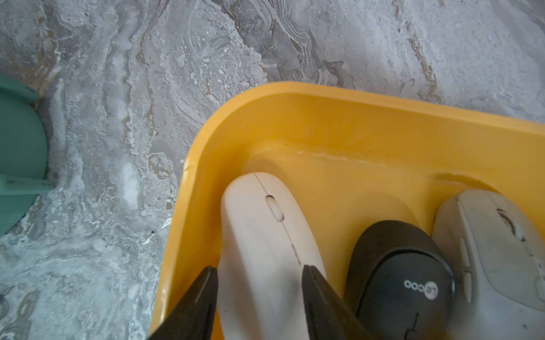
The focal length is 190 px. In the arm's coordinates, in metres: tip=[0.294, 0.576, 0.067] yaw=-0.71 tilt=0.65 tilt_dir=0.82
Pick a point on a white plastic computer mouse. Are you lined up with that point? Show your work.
White plastic computer mouse: pixel (269, 246)
Spot straight below the gripper: (262, 275)
Offset right in the picture: about 0.003 m
Offset up in the picture: about 0.015 m
Picture right, in the arm's axes = (cos(yaw), sin(yaw)) = (cos(-0.71), sin(-0.71)) = (0.758, -0.652)
Picture up, in the arm's axes = (-sin(yaw), cos(yaw)) = (0.652, 0.758)
Move = offset right * picture right + offset up * picture up = 0.003 * (0.758, -0.652) + 0.015 * (0.652, 0.758) = (0.012, 0.009) m
New position = tip + move = (0.294, 0.576) + (0.012, 0.009) = (0.306, 0.585) m
Distance to move = sqrt(0.012^2 + 0.009^2) = 0.015 m
Lined up (within 0.02 m)? 0.015 < 0.02, so yes
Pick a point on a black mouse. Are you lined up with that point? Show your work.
Black mouse: pixel (400, 287)
Spot straight below the gripper: (262, 275)
Offset right in the picture: about 0.074 m
Offset up in the picture: about -0.008 m
Picture right, in the arm's axes = (cos(yaw), sin(yaw)) = (cos(-0.71), sin(-0.71)) = (0.758, -0.652)
Picture up, in the arm's axes = (-sin(yaw), cos(yaw)) = (0.652, 0.758)
Move = offset right * picture right + offset up * picture up = 0.074 * (0.758, -0.652) + (-0.008) * (0.652, 0.758) = (0.051, -0.054) m
New position = tip + move = (0.294, 0.576) + (0.051, -0.054) = (0.345, 0.522) m
Distance to move = sqrt(0.051^2 + (-0.054)^2) = 0.074 m
Lined up (within 0.02 m)? 0.074 >= 0.02, so no
